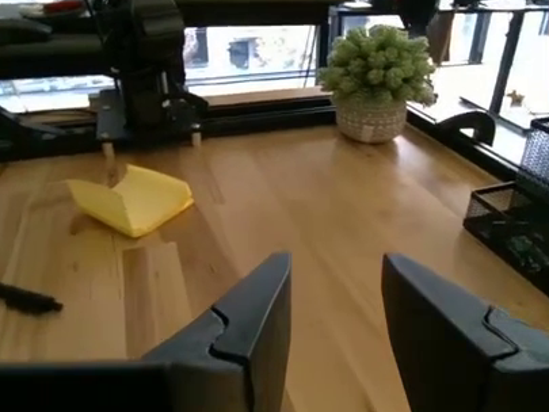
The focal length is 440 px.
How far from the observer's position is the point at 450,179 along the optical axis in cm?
48.8

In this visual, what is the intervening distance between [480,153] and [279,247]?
292 millimetres

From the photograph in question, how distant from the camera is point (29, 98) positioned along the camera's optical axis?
28.07 inches

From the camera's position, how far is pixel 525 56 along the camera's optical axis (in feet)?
11.39

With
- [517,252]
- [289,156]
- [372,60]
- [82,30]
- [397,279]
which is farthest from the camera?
[82,30]

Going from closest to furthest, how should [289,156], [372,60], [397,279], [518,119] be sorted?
1. [397,279]
2. [372,60]
3. [289,156]
4. [518,119]

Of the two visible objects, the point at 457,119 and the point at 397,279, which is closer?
the point at 397,279

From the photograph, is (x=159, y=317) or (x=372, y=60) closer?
(x=159, y=317)

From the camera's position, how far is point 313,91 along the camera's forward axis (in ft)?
2.33

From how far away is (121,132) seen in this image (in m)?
0.55

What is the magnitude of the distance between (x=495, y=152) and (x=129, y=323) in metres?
0.44

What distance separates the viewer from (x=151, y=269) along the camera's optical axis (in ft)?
1.18

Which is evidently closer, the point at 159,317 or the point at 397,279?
the point at 397,279

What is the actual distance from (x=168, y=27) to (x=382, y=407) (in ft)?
1.44

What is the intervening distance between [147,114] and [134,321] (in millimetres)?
314

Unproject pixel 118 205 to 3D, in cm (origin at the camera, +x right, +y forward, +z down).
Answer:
(-13.1, 38.1, -0.1)

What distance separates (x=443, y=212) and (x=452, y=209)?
1.2 cm

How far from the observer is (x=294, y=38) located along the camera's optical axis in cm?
331.9

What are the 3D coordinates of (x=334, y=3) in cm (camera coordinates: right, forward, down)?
(12.6, 90.9, -42.7)

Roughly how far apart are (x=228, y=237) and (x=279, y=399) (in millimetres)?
311

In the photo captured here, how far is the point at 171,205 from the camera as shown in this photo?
0.42 meters

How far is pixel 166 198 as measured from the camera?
423 mm

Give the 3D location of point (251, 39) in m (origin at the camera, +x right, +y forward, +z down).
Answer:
(-0.168, 3.271, -1.241)
